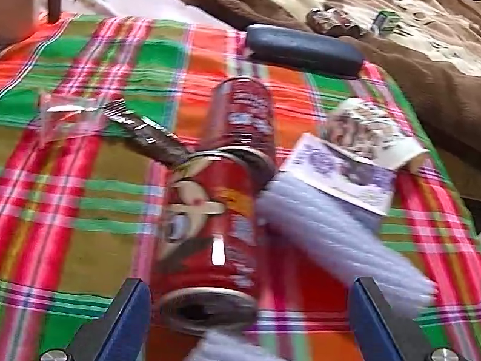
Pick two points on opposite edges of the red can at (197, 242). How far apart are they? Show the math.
Actual span ~ 4.6 cm
Endpoints: (156, 242), (255, 242)
Apparent span = 255 - 156 = 99 px
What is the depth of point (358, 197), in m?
0.216
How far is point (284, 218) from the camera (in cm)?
19.7
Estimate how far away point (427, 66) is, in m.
0.664
